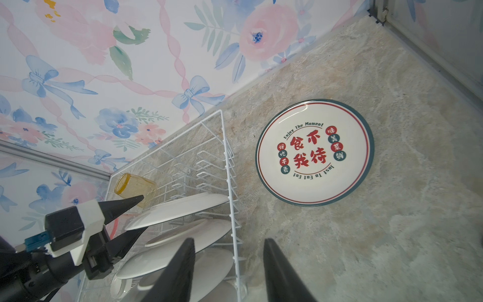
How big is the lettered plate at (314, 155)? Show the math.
Actual size: about 19.4 cm
Opposite edges: (314, 99), (314, 205)
Size in pixels = 205 - 99 = 106 px
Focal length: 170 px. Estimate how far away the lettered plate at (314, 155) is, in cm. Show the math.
Distance = focal length * actual size / size in pixels = 170 * 19.4 / 106 = 31.1 cm
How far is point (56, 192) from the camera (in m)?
0.73
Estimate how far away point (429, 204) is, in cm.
21.6
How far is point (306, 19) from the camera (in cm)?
40.5
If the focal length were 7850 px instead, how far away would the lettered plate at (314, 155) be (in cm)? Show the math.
Distance = focal length * actual size / size in pixels = 7850 * 19.4 / 106 = 1436.7 cm
